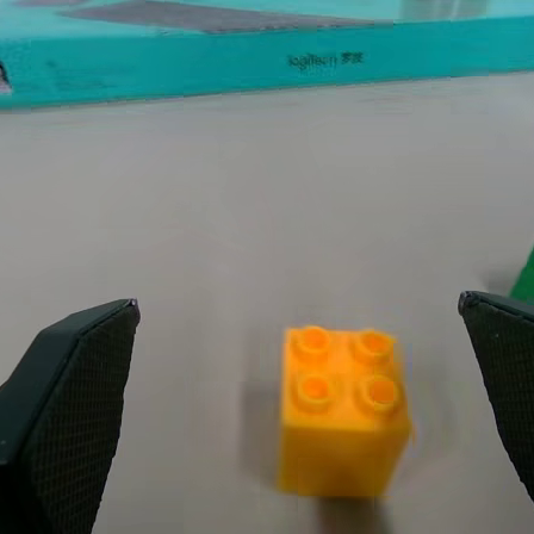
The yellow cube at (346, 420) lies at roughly 10.0 centimetres from the camera.
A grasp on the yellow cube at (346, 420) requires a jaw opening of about 2.7 centimetres.
